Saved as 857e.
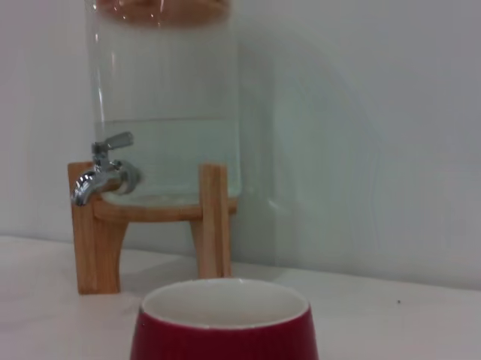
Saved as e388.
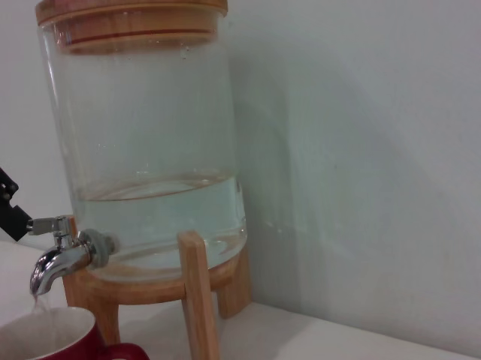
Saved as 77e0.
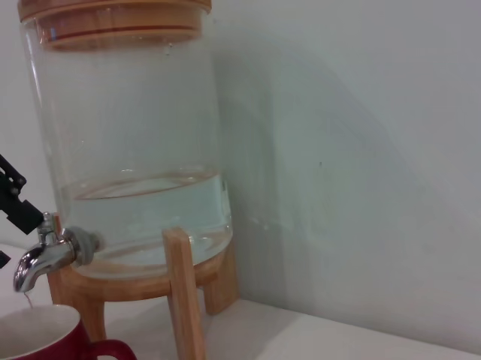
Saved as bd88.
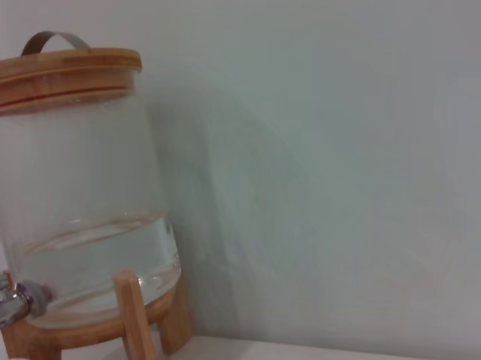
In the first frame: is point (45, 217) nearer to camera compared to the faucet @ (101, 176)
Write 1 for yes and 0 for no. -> 0
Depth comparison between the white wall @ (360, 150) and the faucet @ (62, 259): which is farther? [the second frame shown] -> Probably the white wall.
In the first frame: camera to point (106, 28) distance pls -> It's about 16.5 inches away.
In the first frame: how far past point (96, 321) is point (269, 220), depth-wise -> It's 6.3 inches deeper.
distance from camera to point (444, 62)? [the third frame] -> That's 14.2 inches.
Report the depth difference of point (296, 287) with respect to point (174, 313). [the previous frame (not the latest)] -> The gap is 5.6 inches.
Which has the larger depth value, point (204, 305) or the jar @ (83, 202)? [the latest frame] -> Point (204, 305) is deeper.
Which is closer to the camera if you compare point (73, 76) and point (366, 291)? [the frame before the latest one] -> That's point (73, 76).
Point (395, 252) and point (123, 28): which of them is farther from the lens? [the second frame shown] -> Point (395, 252).
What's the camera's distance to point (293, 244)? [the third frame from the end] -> About 19.3 inches.
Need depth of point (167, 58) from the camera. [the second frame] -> Somewhere near 13.3 inches.
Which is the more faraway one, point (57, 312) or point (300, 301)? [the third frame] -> point (300, 301)
